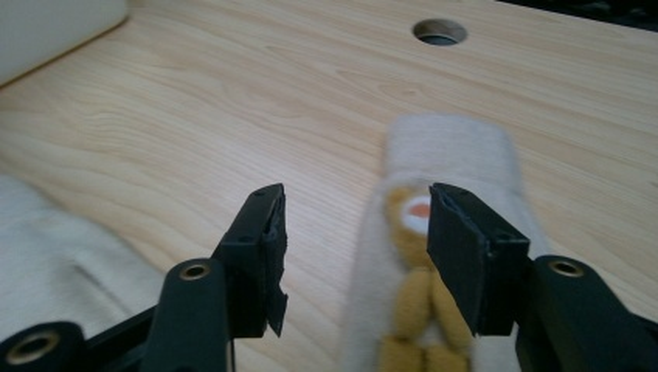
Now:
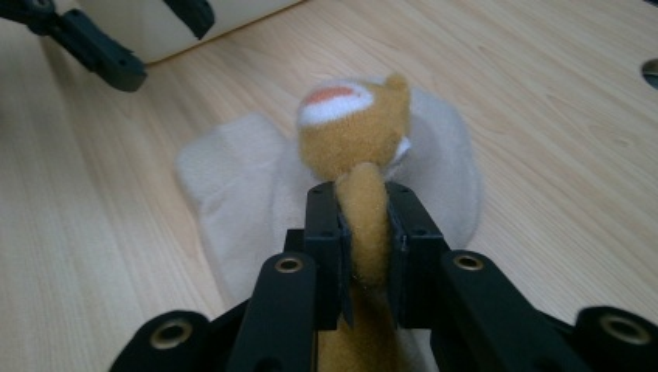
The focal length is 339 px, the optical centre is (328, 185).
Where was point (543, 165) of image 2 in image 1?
[343, 133]
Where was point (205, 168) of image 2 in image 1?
out of view
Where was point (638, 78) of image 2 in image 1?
[412, 38]
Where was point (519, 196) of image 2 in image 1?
[324, 170]
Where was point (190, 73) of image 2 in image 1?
out of view
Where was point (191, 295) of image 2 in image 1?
out of view
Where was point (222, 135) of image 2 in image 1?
out of view
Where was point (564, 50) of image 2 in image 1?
[345, 31]
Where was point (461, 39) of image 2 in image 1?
[249, 44]
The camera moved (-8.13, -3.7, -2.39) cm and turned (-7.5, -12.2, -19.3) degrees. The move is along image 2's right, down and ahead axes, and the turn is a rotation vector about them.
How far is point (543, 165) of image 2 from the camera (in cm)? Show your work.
In image 1: (343, 133)
Lens distortion: small
Corrected for the turn = (343, 133) rotated by (7.5, 12.2, 19.3) degrees = (443, 105)
Parallax in x = 443 - 543 = -100 px
Pixels from centre = 443 - 328 = 115 px
Depth = (focal length * move right - pixels from centre * move ahead) / parallax = (339 * (-8.13) - 115 * (-2.39)) / (-100) = (-2756.07 - (-274.85)) / (-100) = -2481.22 / (-100) = 24.8 cm
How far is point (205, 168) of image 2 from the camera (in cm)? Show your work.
In image 1: out of view, so can't triangulate
Estimated depth ≈ 22.4 cm
